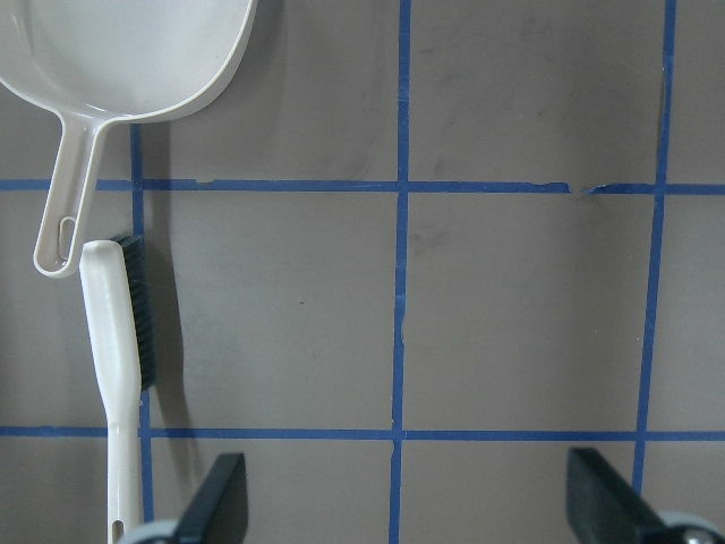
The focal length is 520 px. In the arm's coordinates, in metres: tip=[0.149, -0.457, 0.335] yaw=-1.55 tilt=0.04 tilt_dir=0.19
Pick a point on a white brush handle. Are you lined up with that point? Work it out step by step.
White brush handle: at (109, 312)
Spot straight below the gripper: (381, 314)
Error right in the picture ≈ -0.231 m
Error up in the picture ≈ 0.013 m
Picture right, in the arm's axes = (cos(yaw), sin(yaw)) = (cos(-1.55), sin(-1.55)) = (0.021, -1.000)
Picture up, in the arm's axes = (-sin(yaw), cos(yaw)) = (1.000, 0.021)
Move = error right × picture right + error up × picture up = -0.231 × (0.021, -1.000) + 0.013 × (1.000, 0.021) = (0.008, 0.231) m
Target = tip + move = (0.149, -0.457) + (0.008, 0.231) = (0.157, -0.226) m
Length of the move = √(0.008² + 0.231²) = 0.231 m
Lined up (within 0.02 m)? 0.231 ≥ 0.02, so no
